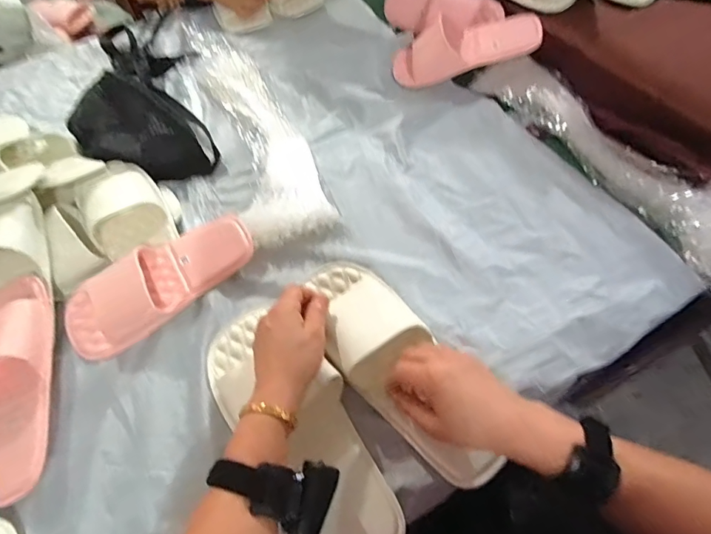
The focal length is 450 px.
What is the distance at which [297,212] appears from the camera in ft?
1.905

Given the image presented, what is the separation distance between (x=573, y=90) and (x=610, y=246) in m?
0.264

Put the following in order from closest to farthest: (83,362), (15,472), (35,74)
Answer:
1. (15,472)
2. (83,362)
3. (35,74)

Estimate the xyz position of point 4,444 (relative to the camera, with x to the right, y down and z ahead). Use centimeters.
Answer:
(-37.3, 18.6, 46.9)

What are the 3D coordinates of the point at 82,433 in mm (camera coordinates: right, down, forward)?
(-285, 173, 466)

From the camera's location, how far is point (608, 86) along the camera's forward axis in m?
0.647

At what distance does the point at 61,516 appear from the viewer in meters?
0.432

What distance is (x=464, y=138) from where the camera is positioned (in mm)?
678

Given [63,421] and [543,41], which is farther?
[543,41]

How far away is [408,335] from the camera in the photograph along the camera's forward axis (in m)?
0.500

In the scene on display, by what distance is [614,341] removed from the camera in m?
0.514

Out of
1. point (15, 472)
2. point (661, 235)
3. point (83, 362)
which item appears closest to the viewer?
point (15, 472)

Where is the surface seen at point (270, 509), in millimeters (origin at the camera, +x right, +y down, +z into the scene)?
(-64, 179, 343)

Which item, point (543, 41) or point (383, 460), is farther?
point (543, 41)

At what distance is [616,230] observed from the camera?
0.601 meters

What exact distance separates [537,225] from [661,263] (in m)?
0.147

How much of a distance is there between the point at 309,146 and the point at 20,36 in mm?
801

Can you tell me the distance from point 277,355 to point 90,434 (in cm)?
23.5

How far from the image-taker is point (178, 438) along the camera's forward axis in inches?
18.45

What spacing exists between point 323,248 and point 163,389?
9.81 inches

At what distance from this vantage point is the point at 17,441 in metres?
0.472

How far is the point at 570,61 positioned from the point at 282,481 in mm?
680

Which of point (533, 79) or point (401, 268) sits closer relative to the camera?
point (401, 268)
